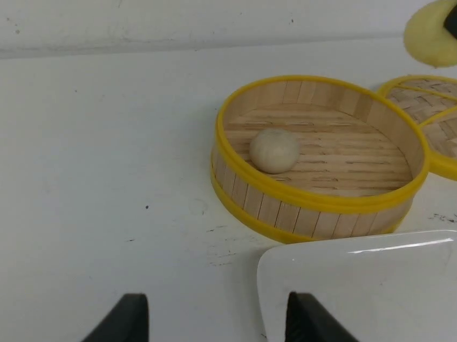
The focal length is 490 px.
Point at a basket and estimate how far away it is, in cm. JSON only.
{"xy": [301, 201], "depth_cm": 44.7}
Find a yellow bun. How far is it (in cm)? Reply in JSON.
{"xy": [433, 47], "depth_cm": 41.6}
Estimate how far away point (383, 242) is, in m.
0.472
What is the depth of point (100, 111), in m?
0.620
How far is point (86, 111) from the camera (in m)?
0.618
